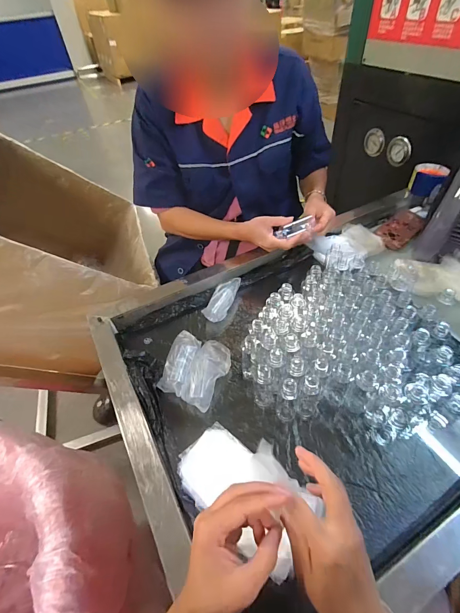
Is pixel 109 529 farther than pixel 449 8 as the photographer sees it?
No

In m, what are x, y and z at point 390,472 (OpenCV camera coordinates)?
(0.229, 0.237, 0.440)

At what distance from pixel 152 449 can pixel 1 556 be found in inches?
27.19

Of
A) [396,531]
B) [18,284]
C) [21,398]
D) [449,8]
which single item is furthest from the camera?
[21,398]

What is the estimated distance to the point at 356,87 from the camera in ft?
3.392

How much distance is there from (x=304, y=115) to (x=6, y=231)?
0.951 m

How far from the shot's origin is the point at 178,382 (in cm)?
51.9

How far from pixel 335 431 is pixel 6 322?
0.696 metres

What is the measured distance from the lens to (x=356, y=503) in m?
0.417

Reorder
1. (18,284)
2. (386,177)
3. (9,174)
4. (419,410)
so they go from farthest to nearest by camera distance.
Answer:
(386,177) > (9,174) > (18,284) > (419,410)

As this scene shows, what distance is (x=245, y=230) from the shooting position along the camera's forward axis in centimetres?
69.2

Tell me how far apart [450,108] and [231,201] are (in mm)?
636

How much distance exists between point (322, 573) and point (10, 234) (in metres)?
1.179

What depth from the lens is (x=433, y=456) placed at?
0.454m

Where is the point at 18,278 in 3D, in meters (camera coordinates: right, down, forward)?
(-0.432, -0.058, 0.628)

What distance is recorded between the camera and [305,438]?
0.473 meters

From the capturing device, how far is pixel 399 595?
0.320 m

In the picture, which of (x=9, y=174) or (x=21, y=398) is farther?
(x=21, y=398)

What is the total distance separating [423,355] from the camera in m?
0.497

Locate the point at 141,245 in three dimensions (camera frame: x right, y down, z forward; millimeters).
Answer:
(-282, -195, 980)

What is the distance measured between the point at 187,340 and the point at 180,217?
0.331m

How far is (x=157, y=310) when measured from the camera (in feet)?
2.116

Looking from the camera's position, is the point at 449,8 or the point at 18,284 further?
the point at 449,8
